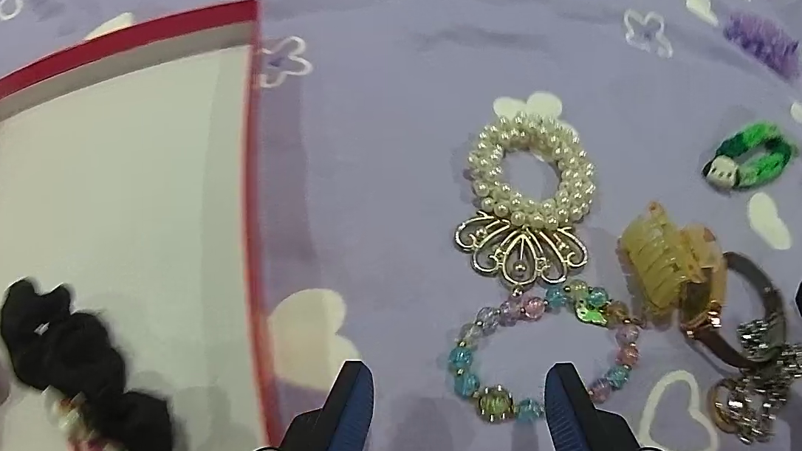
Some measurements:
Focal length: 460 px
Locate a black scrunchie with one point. (81, 357)
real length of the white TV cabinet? I don't see the white TV cabinet anywhere in the frame.
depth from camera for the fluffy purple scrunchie about 11.6 in
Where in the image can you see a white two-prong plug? This photo doesn't show any white two-prong plug.
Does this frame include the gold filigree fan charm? yep
